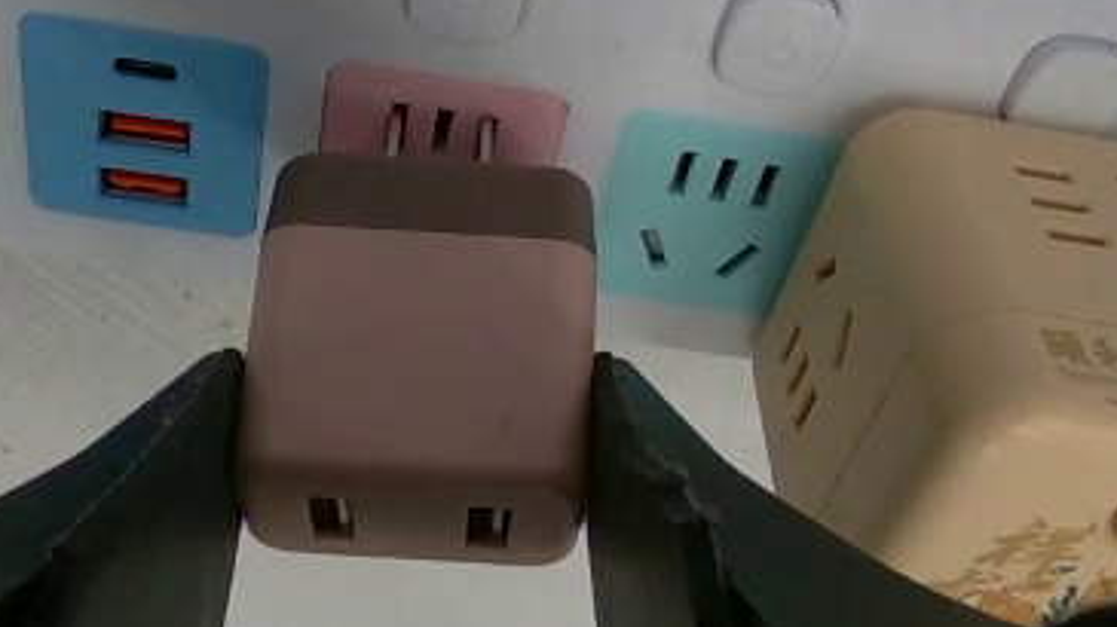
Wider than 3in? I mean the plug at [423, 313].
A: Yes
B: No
B
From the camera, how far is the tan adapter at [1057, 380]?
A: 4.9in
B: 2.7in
A
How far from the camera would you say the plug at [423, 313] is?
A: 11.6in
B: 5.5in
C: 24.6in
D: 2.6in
B
